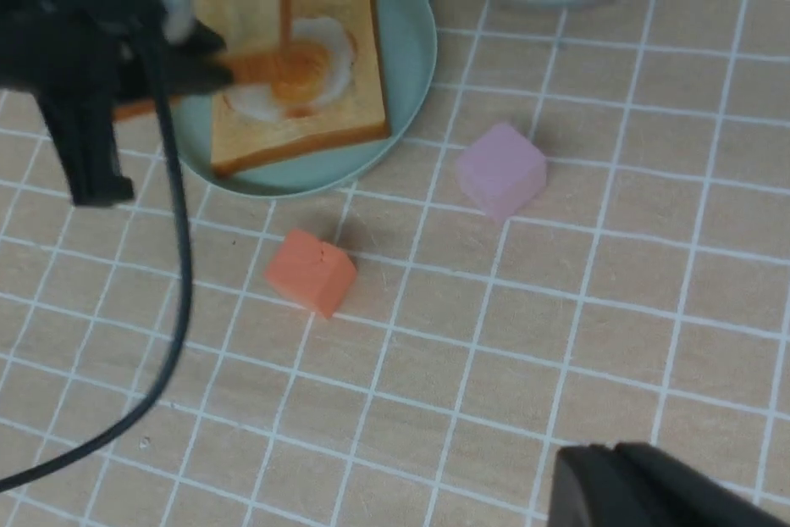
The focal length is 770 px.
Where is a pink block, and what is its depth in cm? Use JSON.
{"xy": [499, 169], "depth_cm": 41.6}
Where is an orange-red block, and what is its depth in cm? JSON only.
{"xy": [312, 271], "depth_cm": 42.8}
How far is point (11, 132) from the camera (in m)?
0.568
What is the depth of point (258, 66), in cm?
39.0
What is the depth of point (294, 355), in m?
0.453
